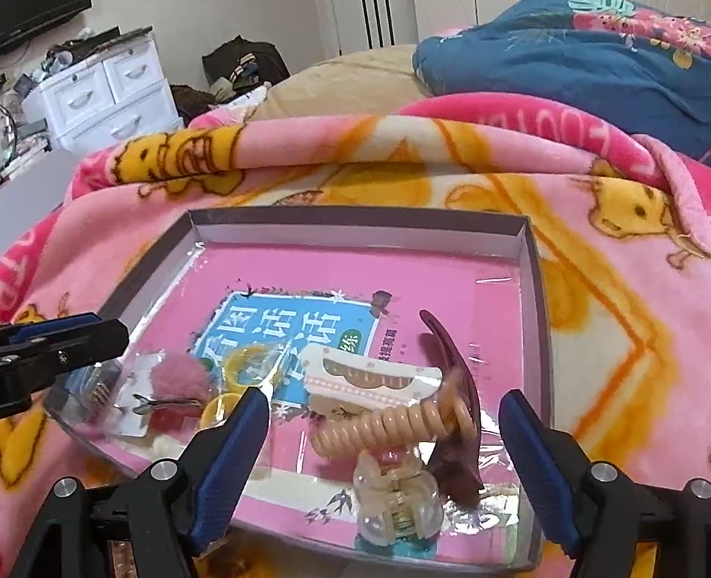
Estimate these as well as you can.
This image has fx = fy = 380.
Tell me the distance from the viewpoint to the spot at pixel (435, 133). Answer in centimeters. 35.1
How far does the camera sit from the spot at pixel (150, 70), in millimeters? 1170
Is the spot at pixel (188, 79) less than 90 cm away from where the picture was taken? nope
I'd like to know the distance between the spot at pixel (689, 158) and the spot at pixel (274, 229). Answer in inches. 17.7
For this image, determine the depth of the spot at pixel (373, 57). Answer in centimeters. 111.8
